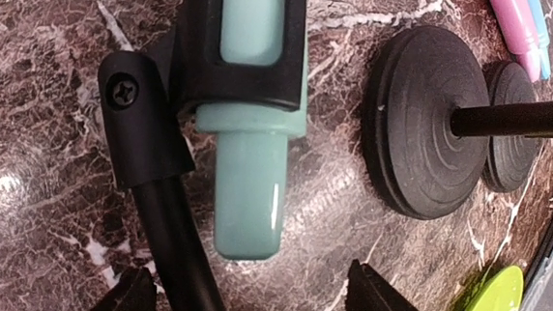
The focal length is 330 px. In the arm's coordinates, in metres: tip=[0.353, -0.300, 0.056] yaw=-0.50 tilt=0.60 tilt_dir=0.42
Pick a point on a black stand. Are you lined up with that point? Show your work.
Black stand: pixel (430, 120)
Where the gripper would land, going straight down: (213, 243)
Error right in the image ≈ 0.110 m
Error up in the image ≈ 0.049 m
Image right, in the arm's axes = (cos(yaw), sin(yaw)) = (cos(-0.50), sin(-0.50)) = (0.878, -0.479)
Image up, in the arm's axes = (-sin(yaw), cos(yaw)) = (0.479, 0.878)
Move = error right × image right + error up × image up = 0.110 × (0.878, -0.479) + 0.049 × (0.479, 0.878) = (0.120, -0.010) m
Target = tip + move = (0.353, -0.300) + (0.120, -0.010) = (0.473, -0.310) m
Length of the move = √(0.120² + (-0.010)²) = 0.120 m
Lined up (within 0.02 m)? 0.120 ≥ 0.02, so no
